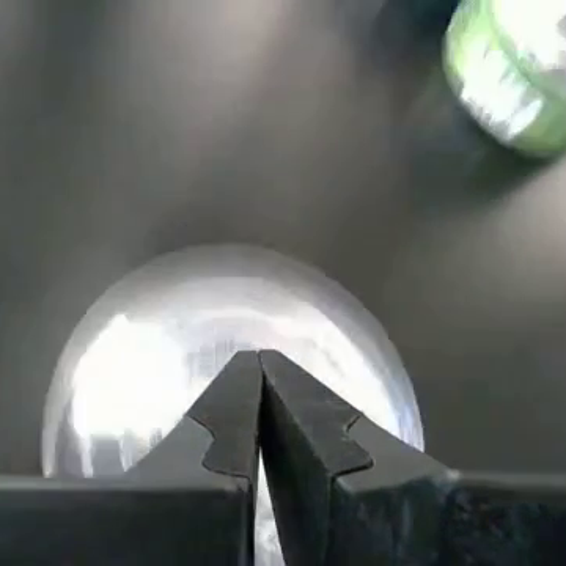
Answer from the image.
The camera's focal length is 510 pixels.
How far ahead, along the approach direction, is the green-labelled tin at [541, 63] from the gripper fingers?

12.5 cm from the fingertips.

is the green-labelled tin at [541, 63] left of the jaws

no

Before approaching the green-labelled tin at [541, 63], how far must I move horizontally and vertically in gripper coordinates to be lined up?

You'd move 12.1 cm to the right and 7.1 cm up.

